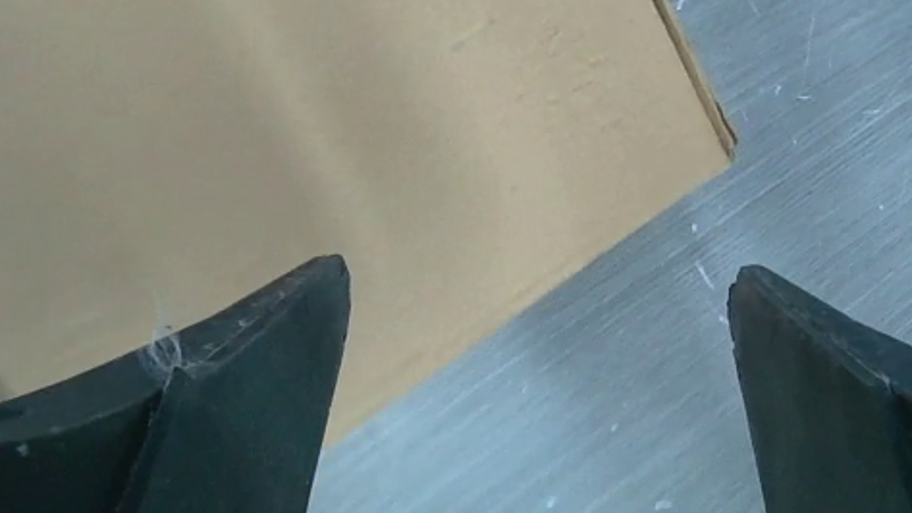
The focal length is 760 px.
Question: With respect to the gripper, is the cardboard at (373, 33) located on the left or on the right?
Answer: left

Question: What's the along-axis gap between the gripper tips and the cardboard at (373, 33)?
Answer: approx. 4 inches

